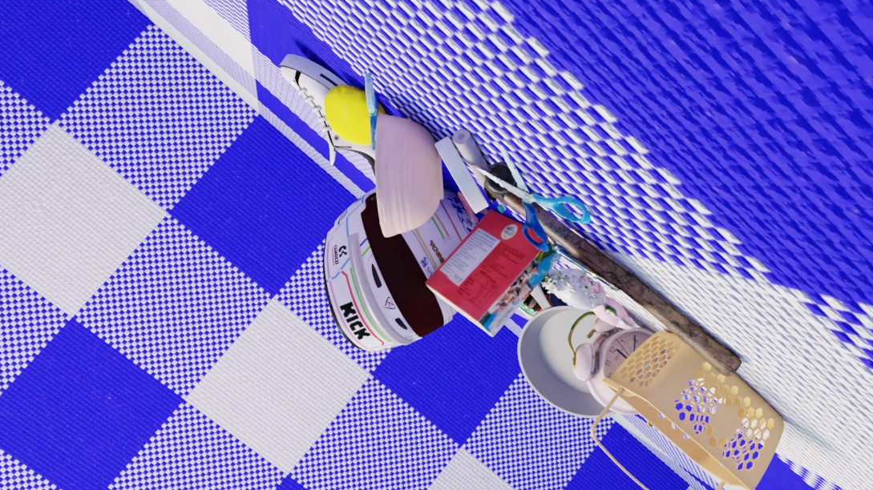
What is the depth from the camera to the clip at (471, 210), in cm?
106.7
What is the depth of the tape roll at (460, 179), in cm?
84.8
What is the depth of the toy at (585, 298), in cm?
78.9
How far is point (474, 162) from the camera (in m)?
0.842
